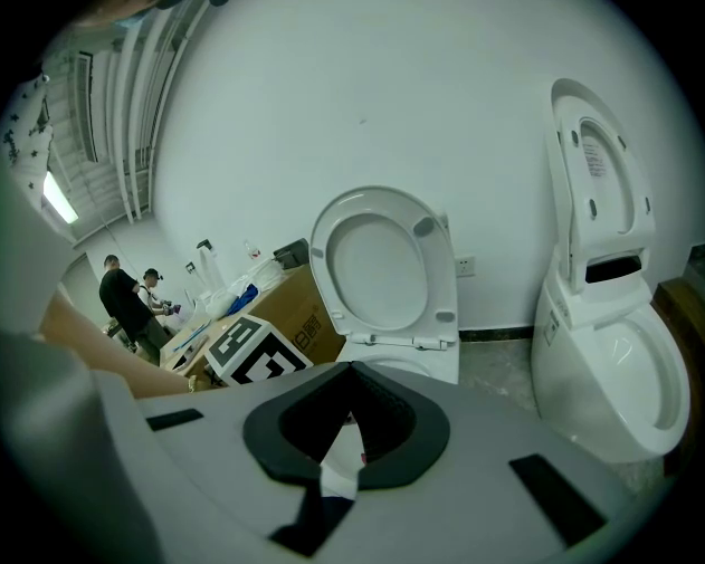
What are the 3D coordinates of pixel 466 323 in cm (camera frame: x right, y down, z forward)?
(53.3, 19.4, 69.5)

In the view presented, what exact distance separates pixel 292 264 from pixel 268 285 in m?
0.166

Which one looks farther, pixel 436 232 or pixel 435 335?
pixel 435 335

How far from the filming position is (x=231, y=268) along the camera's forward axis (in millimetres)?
1295

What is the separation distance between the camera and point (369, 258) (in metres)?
0.385

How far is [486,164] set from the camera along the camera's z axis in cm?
36.3

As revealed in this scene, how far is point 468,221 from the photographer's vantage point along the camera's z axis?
483mm

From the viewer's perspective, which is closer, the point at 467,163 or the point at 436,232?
the point at 436,232

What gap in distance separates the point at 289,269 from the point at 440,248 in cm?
61.3

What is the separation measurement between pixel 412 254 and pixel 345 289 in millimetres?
205

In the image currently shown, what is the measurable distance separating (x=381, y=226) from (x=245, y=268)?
1.229 m

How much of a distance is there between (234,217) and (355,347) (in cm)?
109.7

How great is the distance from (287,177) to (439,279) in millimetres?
730

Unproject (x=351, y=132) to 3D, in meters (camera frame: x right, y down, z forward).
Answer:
(-0.003, -0.511, 0.464)

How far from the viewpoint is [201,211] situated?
1.098 metres

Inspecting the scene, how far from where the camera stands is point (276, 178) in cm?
67.2

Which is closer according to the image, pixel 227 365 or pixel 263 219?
pixel 227 365

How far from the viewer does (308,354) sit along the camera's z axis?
0.649m

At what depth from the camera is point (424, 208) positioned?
274 mm

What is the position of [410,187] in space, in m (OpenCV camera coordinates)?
(0.193, -0.314, 0.501)

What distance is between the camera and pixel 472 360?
26.00 inches

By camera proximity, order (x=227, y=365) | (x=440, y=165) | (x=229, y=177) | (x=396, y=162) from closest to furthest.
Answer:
(x=227, y=365) → (x=440, y=165) → (x=396, y=162) → (x=229, y=177)

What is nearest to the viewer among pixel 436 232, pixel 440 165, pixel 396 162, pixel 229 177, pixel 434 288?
pixel 436 232
